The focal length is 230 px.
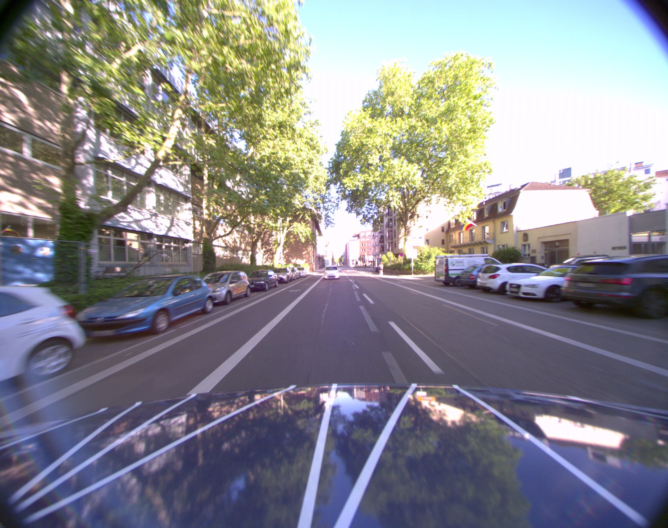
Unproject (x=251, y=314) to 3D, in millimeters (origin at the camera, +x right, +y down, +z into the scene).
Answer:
(-3068, 1740, 8570)

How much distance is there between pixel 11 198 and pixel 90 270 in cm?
534

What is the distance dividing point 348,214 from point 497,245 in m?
24.8

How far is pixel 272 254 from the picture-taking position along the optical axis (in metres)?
48.7

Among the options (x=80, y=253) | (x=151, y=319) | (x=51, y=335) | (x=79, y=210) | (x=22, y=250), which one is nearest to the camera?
(x=51, y=335)

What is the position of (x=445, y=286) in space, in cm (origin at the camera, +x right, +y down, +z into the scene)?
(786, 142, 1672)

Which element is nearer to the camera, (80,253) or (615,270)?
(615,270)

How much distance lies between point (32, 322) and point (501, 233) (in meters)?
41.1

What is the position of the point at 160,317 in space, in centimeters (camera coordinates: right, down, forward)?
(-452, 131, 608)

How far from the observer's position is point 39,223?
38.4 ft

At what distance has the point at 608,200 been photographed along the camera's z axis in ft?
105

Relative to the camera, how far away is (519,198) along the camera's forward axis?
30.6 m

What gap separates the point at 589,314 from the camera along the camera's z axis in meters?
7.33

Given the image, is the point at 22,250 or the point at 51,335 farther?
the point at 22,250

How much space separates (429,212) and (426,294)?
3190 cm

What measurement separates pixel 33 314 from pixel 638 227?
32546 mm

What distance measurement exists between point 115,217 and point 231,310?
6.43m

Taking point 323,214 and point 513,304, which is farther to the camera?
point 323,214

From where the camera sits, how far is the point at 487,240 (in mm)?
34388

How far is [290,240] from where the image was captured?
149 feet

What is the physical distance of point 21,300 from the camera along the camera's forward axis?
3472mm

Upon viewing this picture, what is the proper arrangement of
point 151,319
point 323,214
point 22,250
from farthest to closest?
point 323,214, point 22,250, point 151,319

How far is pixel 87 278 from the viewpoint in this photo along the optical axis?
890cm
